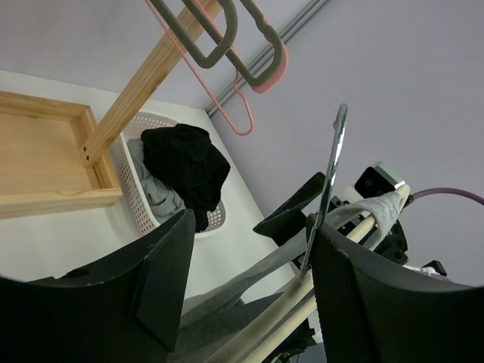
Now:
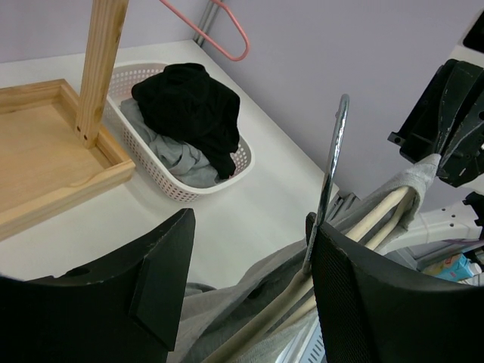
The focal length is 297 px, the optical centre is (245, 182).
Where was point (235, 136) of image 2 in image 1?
[216, 198]
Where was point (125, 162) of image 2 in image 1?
[115, 189]
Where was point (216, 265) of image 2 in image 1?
hidden
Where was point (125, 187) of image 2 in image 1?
[105, 211]
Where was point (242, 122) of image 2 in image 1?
[225, 190]
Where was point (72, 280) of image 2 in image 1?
on the gripper
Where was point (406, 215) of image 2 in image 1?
moved
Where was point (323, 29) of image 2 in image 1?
[313, 136]
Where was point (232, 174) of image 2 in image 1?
[203, 230]
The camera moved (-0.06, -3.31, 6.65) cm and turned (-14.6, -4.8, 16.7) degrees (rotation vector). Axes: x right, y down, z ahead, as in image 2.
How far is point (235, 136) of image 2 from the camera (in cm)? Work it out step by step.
In image 1: (216, 198)
Lens distortion: small
With the camera's turn undone = (216, 198) rotated by (14.6, 4.8, -16.7) degrees = (235, 127)
Disparity in y = 127 - 136 = -9 px, too small to triangulate
Estimated depth ≈ 63.5 cm
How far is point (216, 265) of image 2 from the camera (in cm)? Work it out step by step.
In image 1: hidden, so can't triangulate
Estimated depth ≈ 58.1 cm
